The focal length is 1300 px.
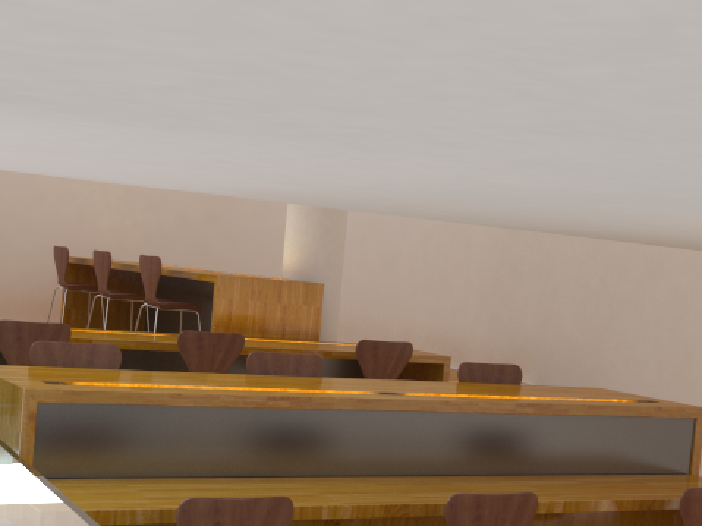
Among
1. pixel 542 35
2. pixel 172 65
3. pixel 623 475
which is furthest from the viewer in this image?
pixel 623 475

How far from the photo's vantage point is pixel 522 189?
1735mm

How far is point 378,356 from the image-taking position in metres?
7.59

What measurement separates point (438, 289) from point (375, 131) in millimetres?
9456

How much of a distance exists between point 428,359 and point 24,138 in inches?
257

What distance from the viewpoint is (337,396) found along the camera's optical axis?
505 cm

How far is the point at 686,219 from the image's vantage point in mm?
2054

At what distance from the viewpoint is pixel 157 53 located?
83 cm

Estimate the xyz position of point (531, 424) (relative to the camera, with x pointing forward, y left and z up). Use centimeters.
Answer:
(550, -77, -69)

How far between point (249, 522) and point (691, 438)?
9.01 feet

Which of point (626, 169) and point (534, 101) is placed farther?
point (626, 169)

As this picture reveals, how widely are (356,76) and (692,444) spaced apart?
5.44 m

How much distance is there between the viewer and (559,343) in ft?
30.1

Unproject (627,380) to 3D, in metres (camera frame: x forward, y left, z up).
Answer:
(8.52, -1.83, -0.78)

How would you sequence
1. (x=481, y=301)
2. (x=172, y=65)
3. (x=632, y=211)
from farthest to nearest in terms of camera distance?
1. (x=481, y=301)
2. (x=632, y=211)
3. (x=172, y=65)

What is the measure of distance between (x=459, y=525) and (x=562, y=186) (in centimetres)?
293

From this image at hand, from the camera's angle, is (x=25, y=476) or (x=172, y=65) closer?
(x=172, y=65)

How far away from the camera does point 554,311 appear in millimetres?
9255

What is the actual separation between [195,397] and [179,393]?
0.07 metres

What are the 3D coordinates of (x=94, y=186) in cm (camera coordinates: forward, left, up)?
(1155, 225, 66)

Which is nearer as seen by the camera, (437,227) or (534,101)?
(534,101)

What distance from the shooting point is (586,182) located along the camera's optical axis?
1.52 m

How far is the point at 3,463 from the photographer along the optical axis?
4.04 meters
